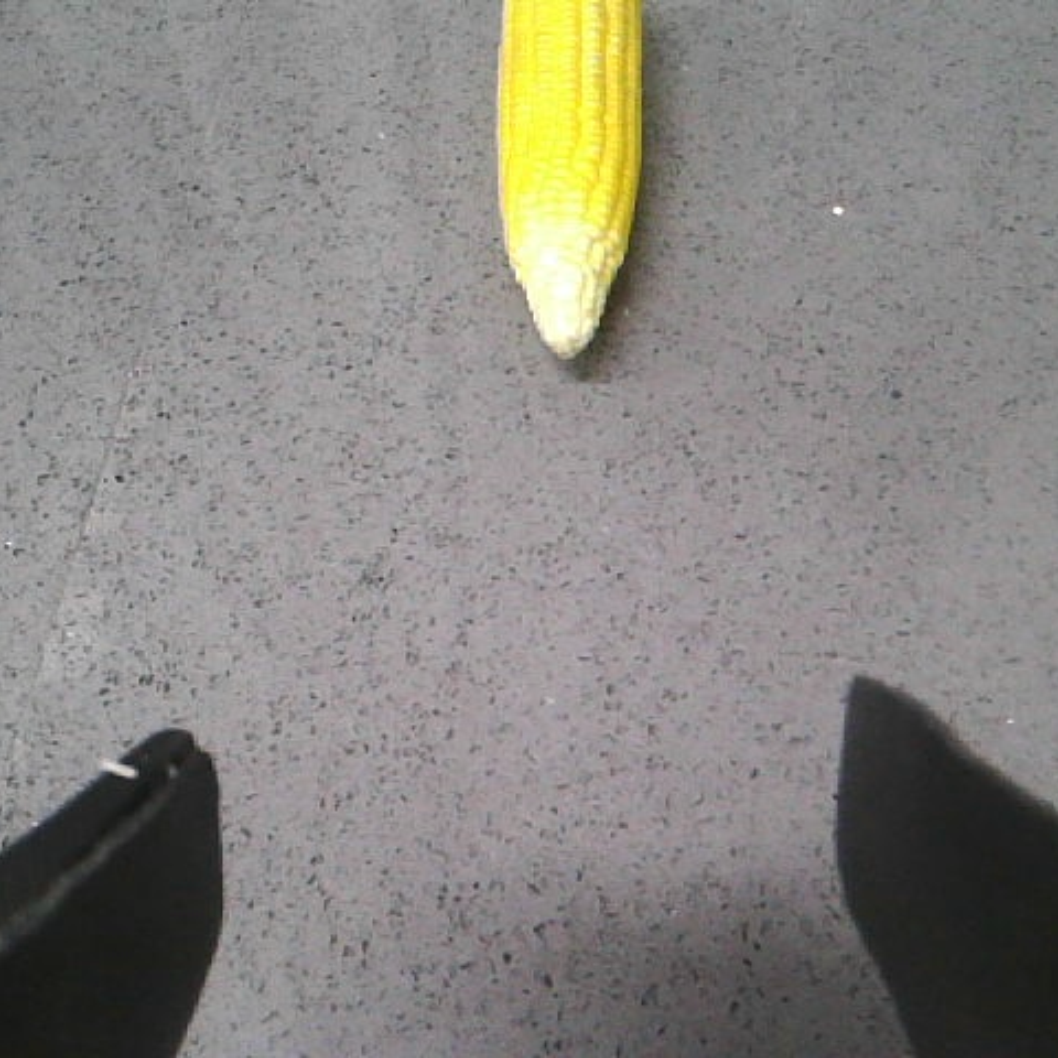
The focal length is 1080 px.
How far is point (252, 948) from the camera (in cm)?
25.0
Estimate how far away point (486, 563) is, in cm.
30.3
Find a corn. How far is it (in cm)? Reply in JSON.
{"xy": [569, 56], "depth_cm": 35.3}
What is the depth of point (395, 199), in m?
0.382
